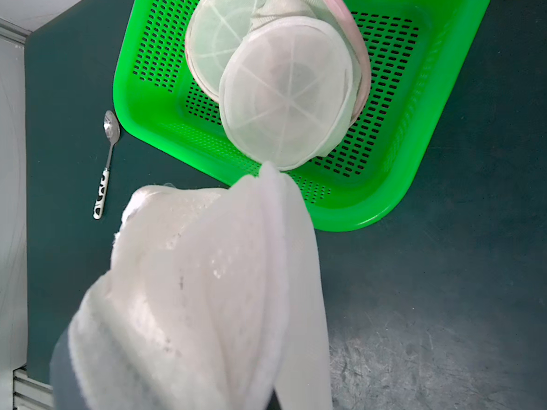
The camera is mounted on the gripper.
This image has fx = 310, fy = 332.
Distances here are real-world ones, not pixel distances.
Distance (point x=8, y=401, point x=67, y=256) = 35.7 cm
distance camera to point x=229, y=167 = 32.3 cm
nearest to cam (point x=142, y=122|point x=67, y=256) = point x=142, y=122
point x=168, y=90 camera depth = 43.5 cm
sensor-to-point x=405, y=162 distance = 26.7 cm
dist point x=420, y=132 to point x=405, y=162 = 2.4 cm
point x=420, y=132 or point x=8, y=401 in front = point x=420, y=132
